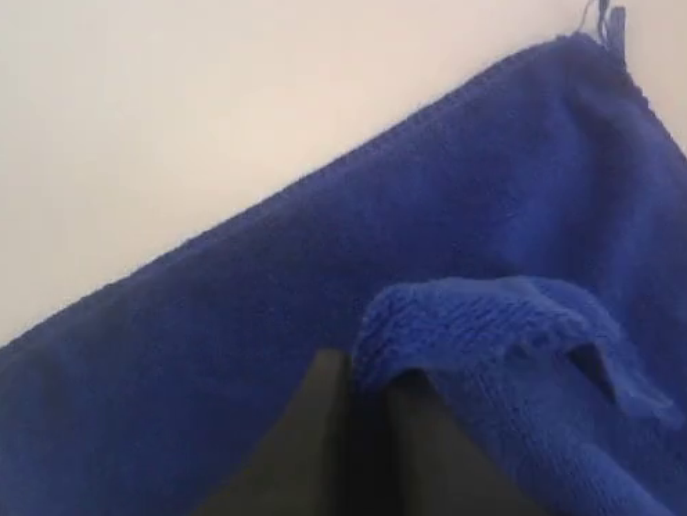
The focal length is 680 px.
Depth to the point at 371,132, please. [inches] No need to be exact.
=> 10 in
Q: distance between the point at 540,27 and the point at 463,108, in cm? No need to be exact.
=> 5 cm
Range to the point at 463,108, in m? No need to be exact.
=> 0.26 m
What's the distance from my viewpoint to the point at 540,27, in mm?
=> 268 mm
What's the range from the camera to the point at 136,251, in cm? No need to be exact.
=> 26 cm
